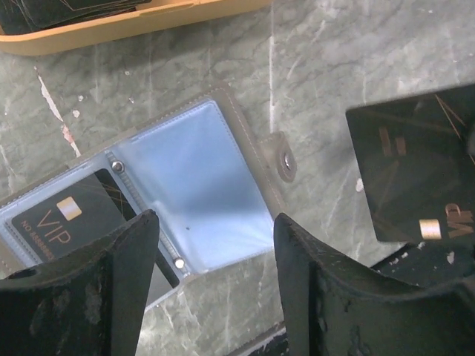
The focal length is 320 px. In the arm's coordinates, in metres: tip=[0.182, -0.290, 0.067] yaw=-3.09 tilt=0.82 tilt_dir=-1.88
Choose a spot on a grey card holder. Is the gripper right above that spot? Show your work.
Grey card holder: pixel (186, 167)
Spot straight below the gripper: (192, 200)
Gap right in the picture ≈ -0.004 m
Gap up in the picture ≈ 0.020 m
Picture right, in the arm's axes = (cos(yaw), sin(yaw)) = (cos(-3.09), sin(-3.09)) = (-0.999, -0.052)
Picture up, in the arm's axes = (-sin(yaw), cos(yaw)) = (0.052, -0.999)
Move = gap right * picture right + gap up * picture up = -0.004 * (-0.999, -0.052) + 0.020 * (0.052, -0.999) = (0.005, -0.020) m
Target = tip + move = (0.182, -0.290) + (0.005, -0.020) = (0.187, -0.310) m
Distance to move = sqrt(0.005^2 + (-0.020)^2) = 0.021 m
Lined up (within 0.02 m)? 0.021 >= 0.02, so no
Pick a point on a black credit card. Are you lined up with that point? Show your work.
Black credit card: pixel (427, 182)
Spot straight below the gripper: (192, 200)
Gap right in the picture ≈ 0.090 m
Gap up in the picture ≈ 0.018 m
Picture right, in the arm's axes = (cos(yaw), sin(yaw)) = (cos(-3.09), sin(-3.09)) = (-0.999, -0.052)
Picture up, in the arm's axes = (-sin(yaw), cos(yaw)) = (0.052, -0.999)
Move = gap right * picture right + gap up * picture up = 0.090 * (-0.999, -0.052) + 0.018 * (0.052, -0.999) = (-0.089, -0.023) m
Target = tip + move = (0.182, -0.290) + (-0.089, -0.023) = (0.093, -0.313) m
Distance to move = sqrt((-0.089)^2 + (-0.023)^2) = 0.092 m
Lined up (within 0.02 m)? 0.092 >= 0.02, so no
